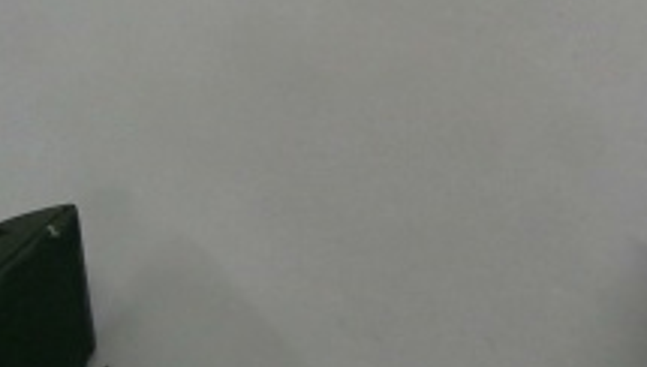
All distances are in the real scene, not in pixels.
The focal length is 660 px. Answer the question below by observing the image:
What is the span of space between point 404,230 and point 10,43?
82mm

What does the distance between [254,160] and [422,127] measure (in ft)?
0.098

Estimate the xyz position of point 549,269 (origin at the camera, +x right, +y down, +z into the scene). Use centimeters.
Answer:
(3.6, 1.4, 10.2)

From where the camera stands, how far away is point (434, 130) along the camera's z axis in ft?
0.374

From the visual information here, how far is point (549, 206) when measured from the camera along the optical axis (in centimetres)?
10.7

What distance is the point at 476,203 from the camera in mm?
108

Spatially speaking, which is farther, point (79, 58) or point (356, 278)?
point (79, 58)

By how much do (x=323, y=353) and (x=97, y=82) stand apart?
0.211 ft

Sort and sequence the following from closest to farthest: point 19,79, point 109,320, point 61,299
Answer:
point 61,299 < point 109,320 < point 19,79

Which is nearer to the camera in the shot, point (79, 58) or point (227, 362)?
point (227, 362)

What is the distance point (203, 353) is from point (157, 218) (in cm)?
2.4

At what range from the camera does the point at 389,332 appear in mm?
99

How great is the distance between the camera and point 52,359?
78 millimetres

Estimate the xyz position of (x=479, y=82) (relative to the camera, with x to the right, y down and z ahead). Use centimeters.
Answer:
(2.8, -1.8, 11.8)

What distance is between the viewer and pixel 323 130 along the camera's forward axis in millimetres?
115

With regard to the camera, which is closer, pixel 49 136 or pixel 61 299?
pixel 61 299

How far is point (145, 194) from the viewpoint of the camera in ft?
0.361

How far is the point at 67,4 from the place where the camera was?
129 mm

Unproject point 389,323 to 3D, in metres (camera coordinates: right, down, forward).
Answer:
(0.010, 0.021, 0.099)

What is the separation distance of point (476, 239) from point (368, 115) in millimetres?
29

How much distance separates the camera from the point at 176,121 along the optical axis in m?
0.116

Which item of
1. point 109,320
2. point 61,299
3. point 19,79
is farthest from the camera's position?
point 19,79

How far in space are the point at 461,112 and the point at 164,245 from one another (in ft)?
0.183
